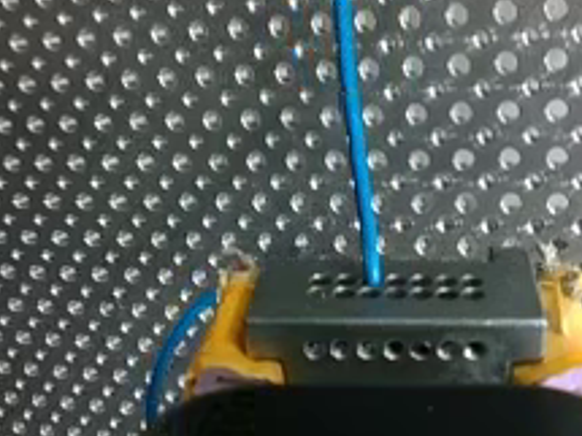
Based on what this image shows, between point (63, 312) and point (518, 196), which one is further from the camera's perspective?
point (63, 312)

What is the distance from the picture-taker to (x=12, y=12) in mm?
413

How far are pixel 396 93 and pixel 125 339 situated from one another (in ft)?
0.67

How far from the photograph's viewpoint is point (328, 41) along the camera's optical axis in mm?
354

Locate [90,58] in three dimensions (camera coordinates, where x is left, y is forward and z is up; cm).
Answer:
(9.3, 40.3, 7.5)

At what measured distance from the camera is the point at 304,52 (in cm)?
36.0

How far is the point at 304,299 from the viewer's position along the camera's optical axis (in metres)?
0.12

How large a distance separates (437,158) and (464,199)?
0.02 meters

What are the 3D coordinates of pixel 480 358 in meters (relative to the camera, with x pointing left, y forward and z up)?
(-0.027, 0.112, -0.020)

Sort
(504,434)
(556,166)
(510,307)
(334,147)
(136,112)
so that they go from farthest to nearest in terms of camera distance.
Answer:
(136,112) > (334,147) > (556,166) > (510,307) > (504,434)

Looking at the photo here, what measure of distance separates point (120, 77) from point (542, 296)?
0.31 m

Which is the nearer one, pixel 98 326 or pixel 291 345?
pixel 291 345

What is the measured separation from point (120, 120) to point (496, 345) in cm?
32.3

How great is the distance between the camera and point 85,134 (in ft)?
1.37

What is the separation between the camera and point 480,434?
79 mm

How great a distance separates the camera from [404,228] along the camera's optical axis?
1.198 feet

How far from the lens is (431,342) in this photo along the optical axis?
112mm

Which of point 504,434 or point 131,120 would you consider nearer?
point 504,434

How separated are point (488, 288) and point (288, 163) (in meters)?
0.27

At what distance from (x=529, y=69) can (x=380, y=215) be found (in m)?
0.09

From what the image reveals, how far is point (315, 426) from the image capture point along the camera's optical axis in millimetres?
82

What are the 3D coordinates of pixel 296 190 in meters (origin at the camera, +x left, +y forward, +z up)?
(-0.003, 0.381, 0.013)

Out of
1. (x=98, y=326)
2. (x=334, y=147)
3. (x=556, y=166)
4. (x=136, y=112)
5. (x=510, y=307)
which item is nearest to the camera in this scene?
(x=510, y=307)
